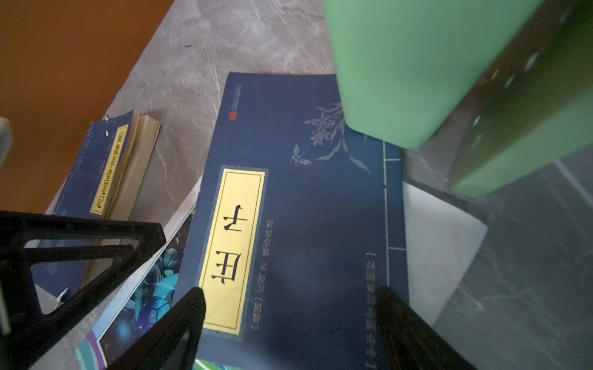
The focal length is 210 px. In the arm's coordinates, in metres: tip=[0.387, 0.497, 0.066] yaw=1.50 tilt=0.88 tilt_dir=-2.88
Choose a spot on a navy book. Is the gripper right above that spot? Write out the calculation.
Navy book: pixel (304, 191)
Going straight down, the gripper lands at: (305, 290)
Gap right in the image ~ 0.001 m
Gap up in the image ~ 0.055 m
Image right, in the arm's axes = (cos(yaw), sin(yaw)) = (cos(1.50), sin(1.50)) = (0.071, 0.997)
Image up, in the arm's axes = (-sin(yaw), cos(yaw)) = (-0.997, 0.071)
Move = gap right * image right + gap up * image up = 0.001 * (0.071, 0.997) + 0.055 * (-0.997, 0.071) = (-0.055, 0.005) m
Target = tip + move = (0.387, 0.497) + (-0.055, 0.005) = (0.332, 0.502) m
Distance to move = sqrt((-0.055)**2 + 0.005**2) = 0.055 m
Lined up (within 0.02 m)? 0.055 >= 0.02, so no
